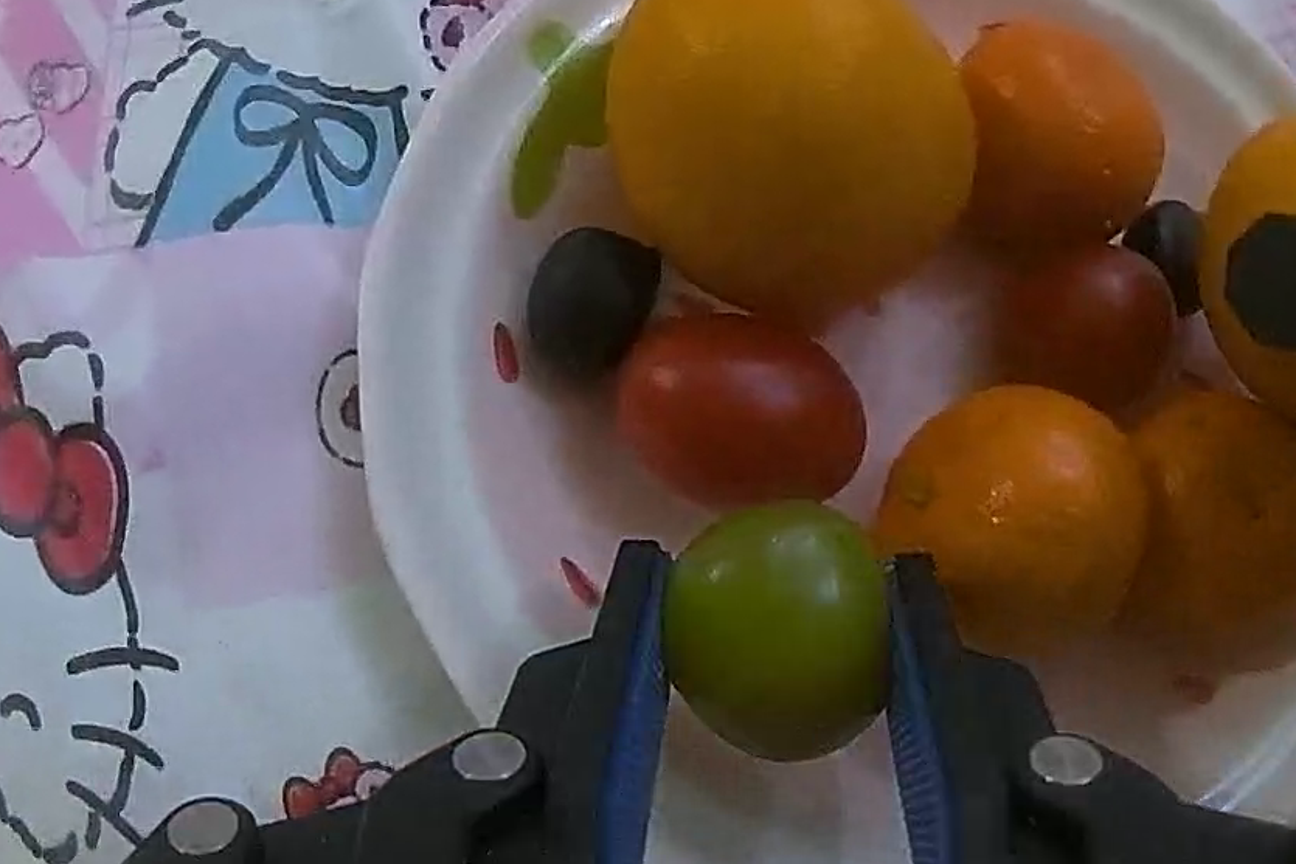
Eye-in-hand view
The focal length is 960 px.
**What's the grasp width for the dark grape at pixel <596, 283> in mm? Digits only.**
19

**Can you estimate how far the white plate at pixel <494, 478> is from the green fruit at pixel <778, 597> in mm? Digits only.**
53

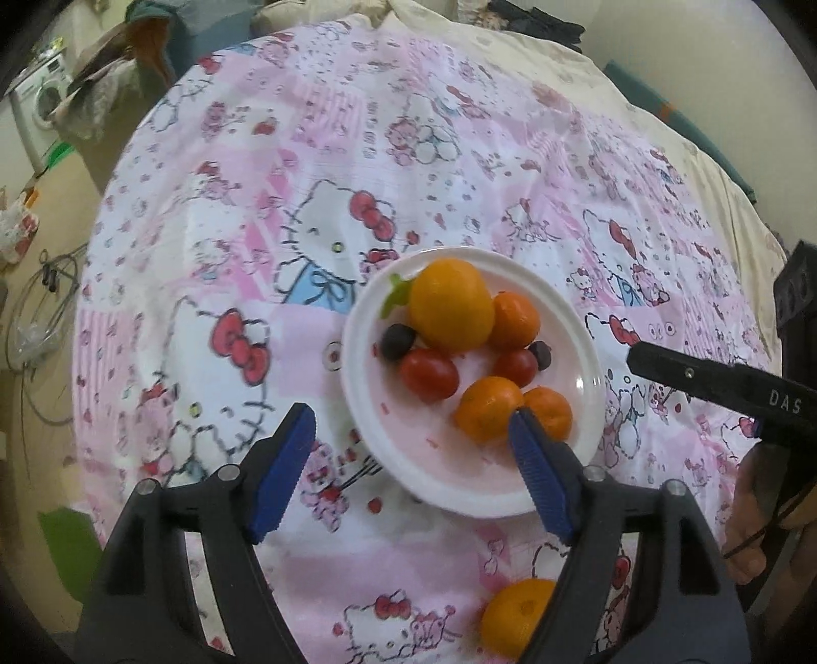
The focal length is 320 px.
**What's the grasp width for the orange at pixel <449, 301> in mm? Digits only.**
55

**Can you estimate how far the plate at pixel <415, 441> is from the orange at pixel <449, 301> in mm? Digits only.**
88

